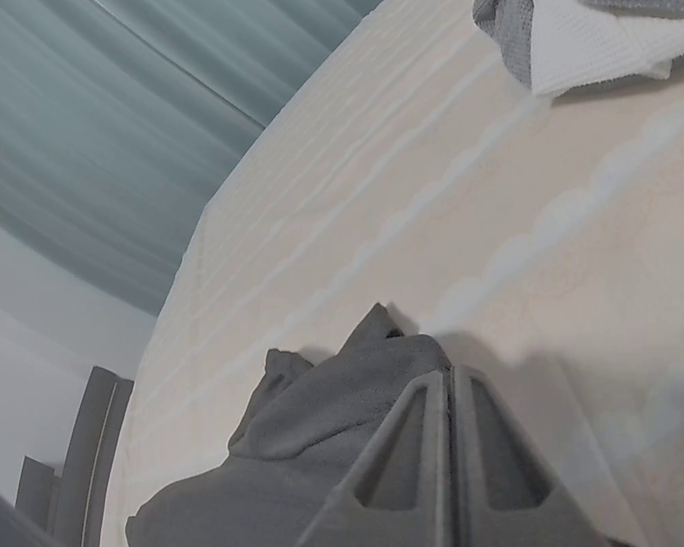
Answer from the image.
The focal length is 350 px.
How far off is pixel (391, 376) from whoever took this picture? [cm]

Depth: 13.2 centimeters.

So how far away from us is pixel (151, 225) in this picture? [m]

Its depth is about 1.825 meters.

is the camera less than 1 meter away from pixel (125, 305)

no

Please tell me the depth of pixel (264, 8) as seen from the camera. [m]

Its depth is about 1.020 meters.

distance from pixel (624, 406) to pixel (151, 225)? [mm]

About 2075 millimeters apart.

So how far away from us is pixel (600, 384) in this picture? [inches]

3.4 inches.

